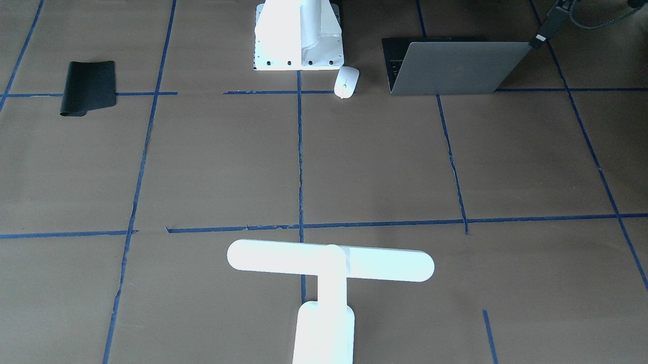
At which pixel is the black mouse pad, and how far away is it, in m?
(88, 86), 0.975 m
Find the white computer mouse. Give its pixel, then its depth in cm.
(346, 80), 99.2 cm
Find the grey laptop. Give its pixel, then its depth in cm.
(418, 65), 87.7 cm
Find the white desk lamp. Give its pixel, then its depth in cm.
(325, 328), 42.3 cm
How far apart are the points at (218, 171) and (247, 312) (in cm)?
35.2
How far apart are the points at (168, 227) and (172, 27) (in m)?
0.646
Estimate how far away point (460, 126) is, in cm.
97.3
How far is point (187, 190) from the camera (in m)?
0.858
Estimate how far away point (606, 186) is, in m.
0.919
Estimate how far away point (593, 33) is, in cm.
114.9
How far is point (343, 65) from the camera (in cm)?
103.8
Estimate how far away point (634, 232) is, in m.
0.870
